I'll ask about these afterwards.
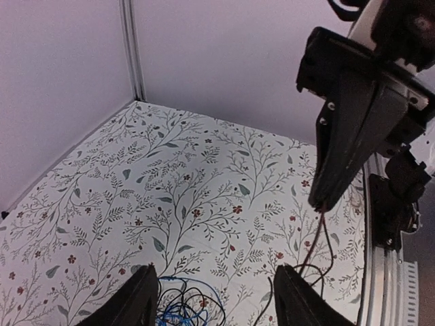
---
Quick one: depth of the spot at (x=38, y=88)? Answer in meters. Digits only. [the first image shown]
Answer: 0.409
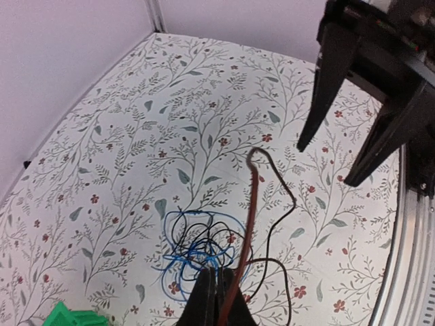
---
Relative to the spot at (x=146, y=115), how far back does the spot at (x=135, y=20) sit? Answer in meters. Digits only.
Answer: 0.140
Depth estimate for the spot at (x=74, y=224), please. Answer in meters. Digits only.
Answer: 0.333
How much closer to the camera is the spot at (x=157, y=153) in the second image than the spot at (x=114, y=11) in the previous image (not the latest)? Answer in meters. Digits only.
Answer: 0.141
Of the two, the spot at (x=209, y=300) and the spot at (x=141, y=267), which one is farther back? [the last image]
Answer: spot at (x=141, y=267)
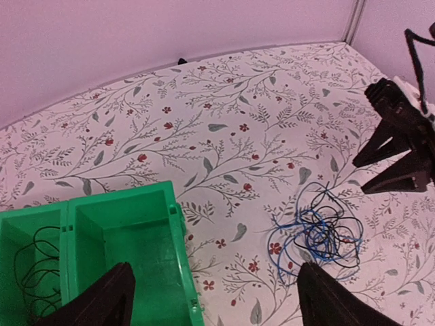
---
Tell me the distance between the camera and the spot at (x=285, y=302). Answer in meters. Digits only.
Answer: 0.230
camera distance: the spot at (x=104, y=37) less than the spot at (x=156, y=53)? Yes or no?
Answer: yes
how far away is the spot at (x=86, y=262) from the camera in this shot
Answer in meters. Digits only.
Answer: 0.202
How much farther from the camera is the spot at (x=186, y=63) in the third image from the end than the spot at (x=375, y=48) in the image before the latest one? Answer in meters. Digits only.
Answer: 0.529
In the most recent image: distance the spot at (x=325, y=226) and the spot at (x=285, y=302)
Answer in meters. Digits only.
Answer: 0.115
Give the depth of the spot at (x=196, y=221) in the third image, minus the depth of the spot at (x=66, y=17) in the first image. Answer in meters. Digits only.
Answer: -0.115
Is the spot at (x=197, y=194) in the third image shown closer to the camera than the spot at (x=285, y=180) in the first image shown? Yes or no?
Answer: yes
